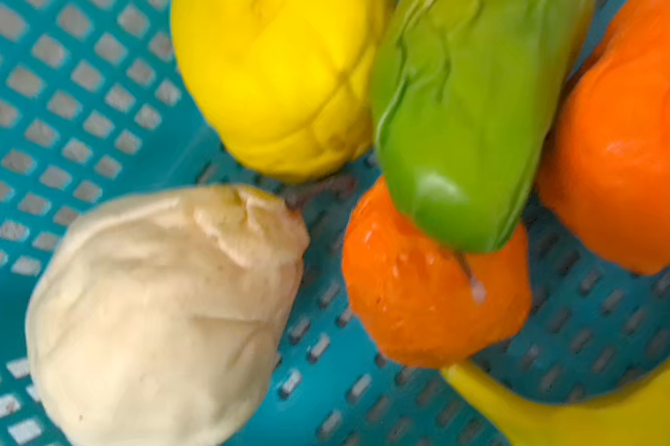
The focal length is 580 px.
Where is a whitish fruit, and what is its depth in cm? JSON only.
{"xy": [162, 328], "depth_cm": 14.3}
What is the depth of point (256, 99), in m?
0.15
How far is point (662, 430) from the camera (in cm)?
14.9
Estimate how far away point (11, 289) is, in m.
0.19
